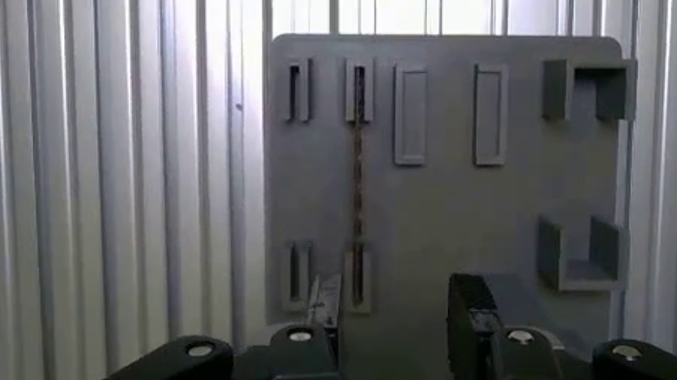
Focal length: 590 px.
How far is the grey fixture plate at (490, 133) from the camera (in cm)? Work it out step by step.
Real size ~ 20.8 cm
Edge pixels: (268, 211), (614, 211)
Size in the image = 614 - 268 = 346 px
Distance = focal length * real size / size in the image = 590 * 20.8 / 346 = 35.5 cm
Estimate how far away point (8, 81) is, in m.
0.35
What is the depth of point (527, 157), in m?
0.35
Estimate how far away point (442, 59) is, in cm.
34.5
